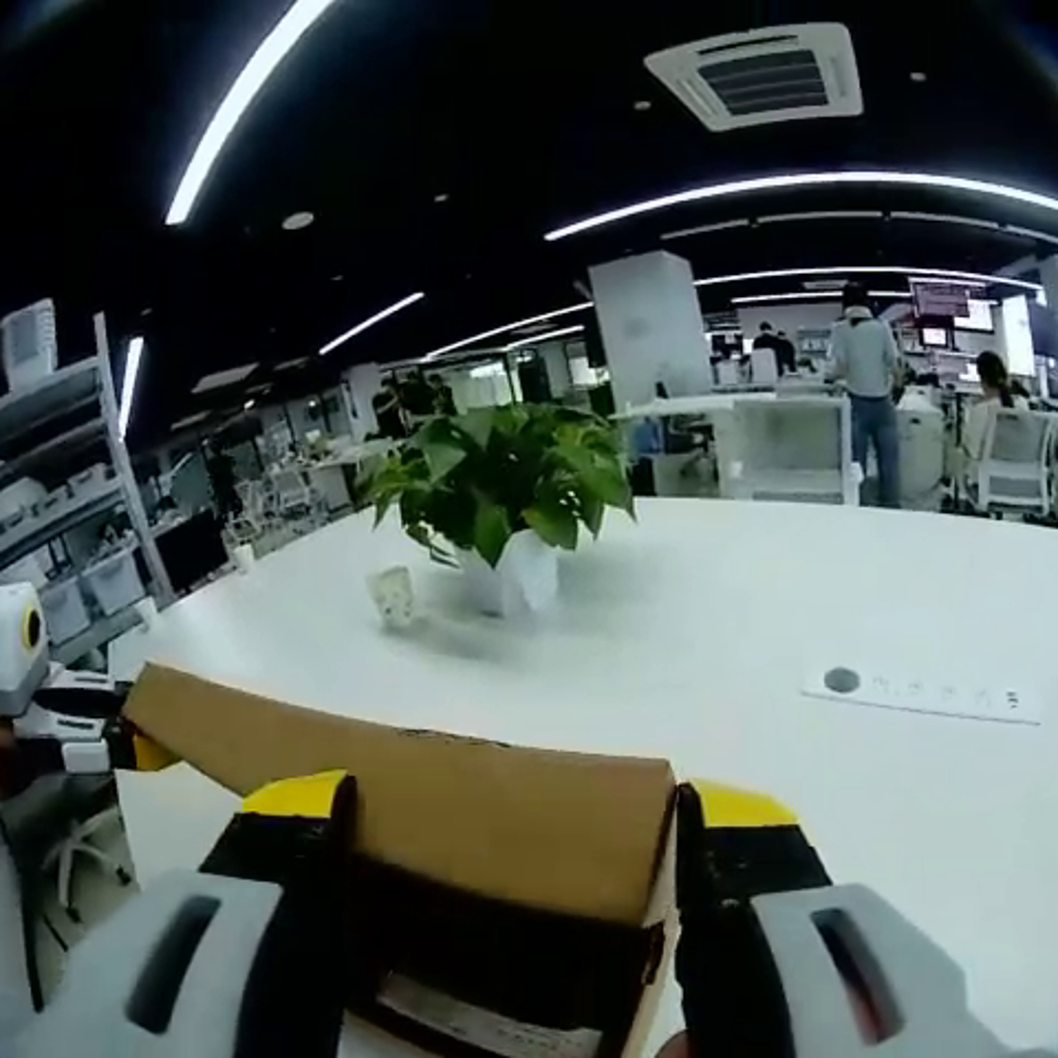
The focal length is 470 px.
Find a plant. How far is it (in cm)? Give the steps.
Position in the image: (481, 474)
Edges: (479, 411), (507, 540)
Apparent size = sqrt((507 - 479)**2 + (540 - 411)**2) = 132 px
Actual size ~ 15.7 cm
Distance = focal length * actual size / apparent size = 470 * 15.7 / 132 = 55.9 cm
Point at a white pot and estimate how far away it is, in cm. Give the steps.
Position in the image: (521, 585)
Edges: (468, 588), (555, 563)
Apparent size = sqrt((555 - 468)**2 + (588 - 563)**2) = 91 px
Actual size ~ 13.4 cm
Distance = focal length * actual size / apparent size = 470 * 13.4 / 91 = 69.2 cm
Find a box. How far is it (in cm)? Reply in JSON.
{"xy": [516, 869], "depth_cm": 8.5}
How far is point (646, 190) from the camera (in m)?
2.728
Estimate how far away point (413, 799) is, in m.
0.101
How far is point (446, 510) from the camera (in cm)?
60.7
